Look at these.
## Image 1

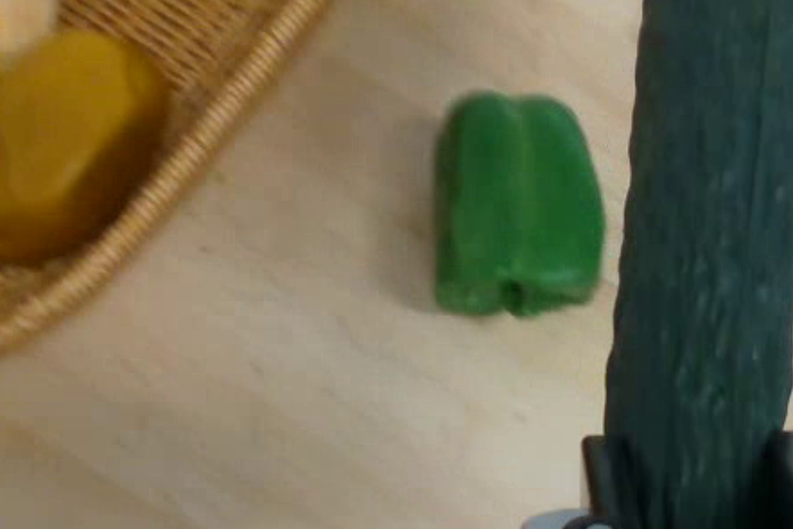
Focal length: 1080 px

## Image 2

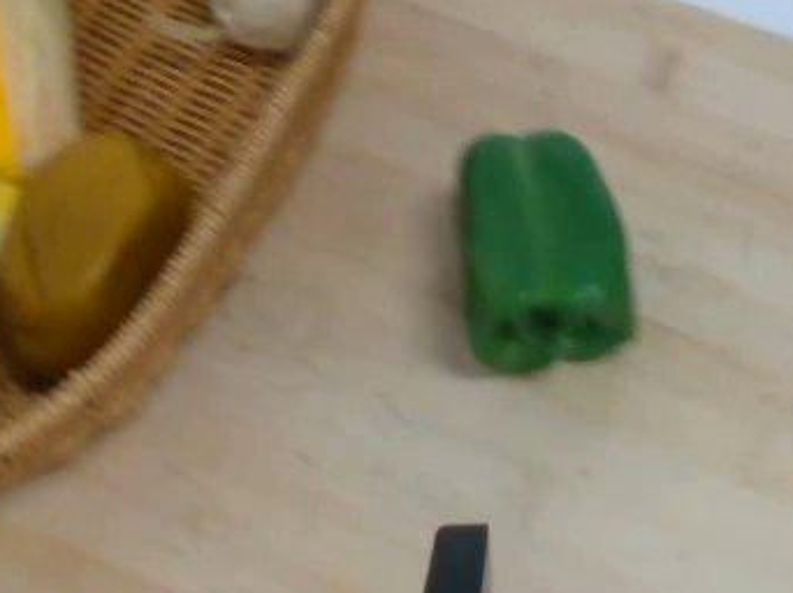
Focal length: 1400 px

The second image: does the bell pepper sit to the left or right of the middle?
right

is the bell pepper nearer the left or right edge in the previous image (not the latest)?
right

